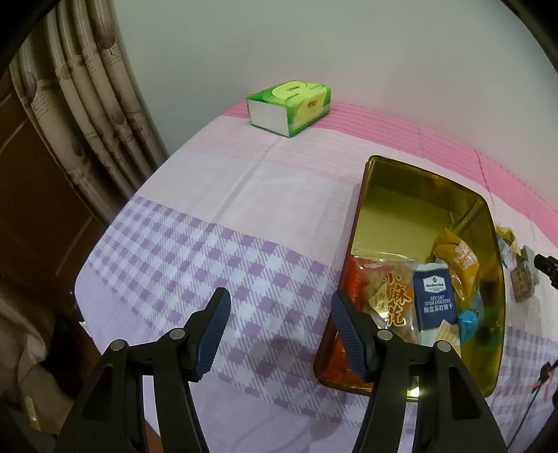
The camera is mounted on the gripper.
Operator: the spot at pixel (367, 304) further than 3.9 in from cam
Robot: Yes
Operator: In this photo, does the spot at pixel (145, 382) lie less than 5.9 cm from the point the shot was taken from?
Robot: No
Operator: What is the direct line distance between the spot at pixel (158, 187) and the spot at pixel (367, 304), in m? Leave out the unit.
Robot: 0.319
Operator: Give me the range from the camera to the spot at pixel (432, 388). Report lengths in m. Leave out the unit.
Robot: 0.044
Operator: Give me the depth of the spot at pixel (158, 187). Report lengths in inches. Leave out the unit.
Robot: 11.4
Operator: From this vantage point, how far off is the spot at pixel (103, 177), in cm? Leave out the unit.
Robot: 62.3
